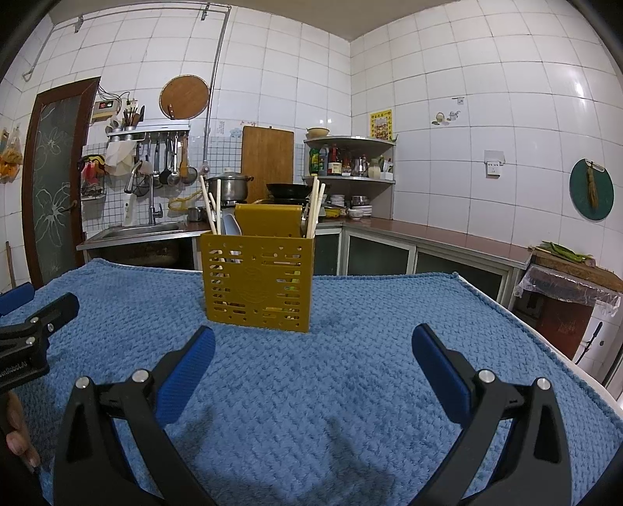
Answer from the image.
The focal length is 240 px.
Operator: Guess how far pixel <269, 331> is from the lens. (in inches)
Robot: 12.3
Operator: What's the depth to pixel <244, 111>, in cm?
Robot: 152.1
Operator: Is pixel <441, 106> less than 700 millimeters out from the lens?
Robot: No.
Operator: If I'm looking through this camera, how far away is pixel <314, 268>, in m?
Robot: 1.490
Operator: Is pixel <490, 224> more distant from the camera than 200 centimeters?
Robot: No.
